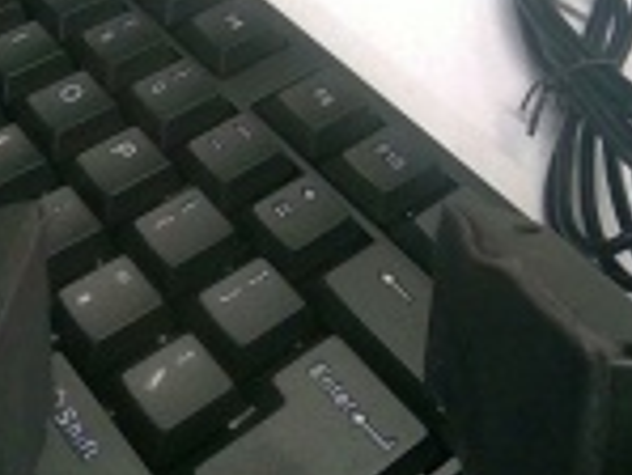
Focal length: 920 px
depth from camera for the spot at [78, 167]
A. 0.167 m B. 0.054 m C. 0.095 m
A

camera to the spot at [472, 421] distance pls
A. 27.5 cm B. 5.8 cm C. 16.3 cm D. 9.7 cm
D

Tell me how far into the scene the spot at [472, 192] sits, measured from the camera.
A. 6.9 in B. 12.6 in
A

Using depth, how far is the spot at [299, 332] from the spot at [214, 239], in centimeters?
2.2 cm

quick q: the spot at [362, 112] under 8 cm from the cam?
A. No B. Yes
A

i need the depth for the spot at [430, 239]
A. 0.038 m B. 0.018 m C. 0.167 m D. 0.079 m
C

